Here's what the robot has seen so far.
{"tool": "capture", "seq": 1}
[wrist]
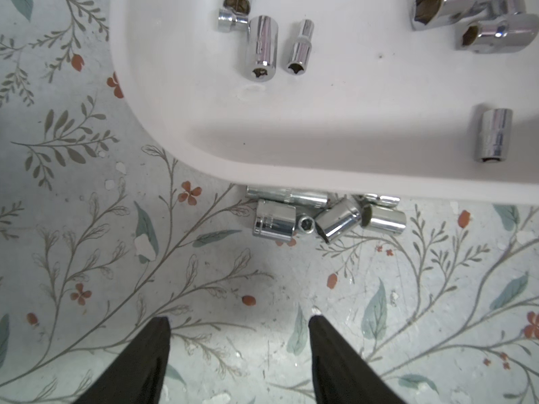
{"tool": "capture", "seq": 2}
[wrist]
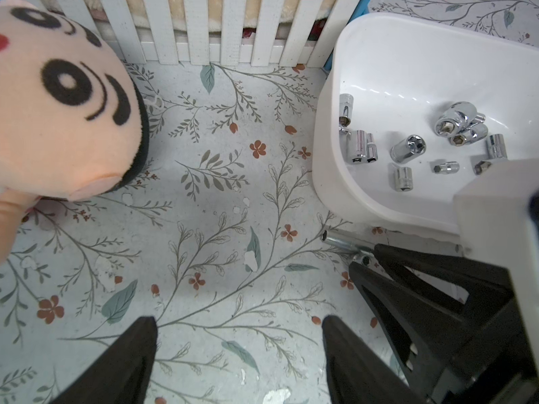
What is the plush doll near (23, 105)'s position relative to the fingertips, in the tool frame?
10.0 centimetres left, 7.8 centimetres up, 4.8 centimetres forward
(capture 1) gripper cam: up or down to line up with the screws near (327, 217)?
Up
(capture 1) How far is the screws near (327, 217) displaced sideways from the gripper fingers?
4.8 centimetres right
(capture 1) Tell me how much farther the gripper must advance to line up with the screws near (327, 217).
5.0 centimetres
